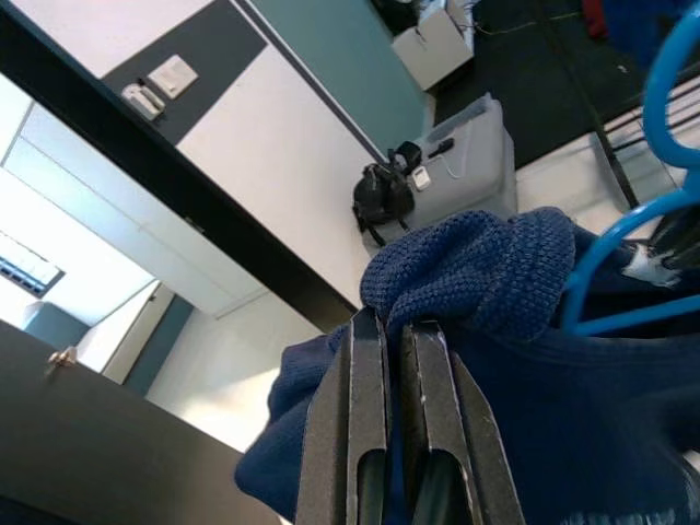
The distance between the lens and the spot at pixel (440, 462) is six centimetres.
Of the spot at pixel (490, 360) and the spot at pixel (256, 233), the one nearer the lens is the spot at pixel (490, 360).
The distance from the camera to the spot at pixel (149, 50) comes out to one hundred nine centimetres.
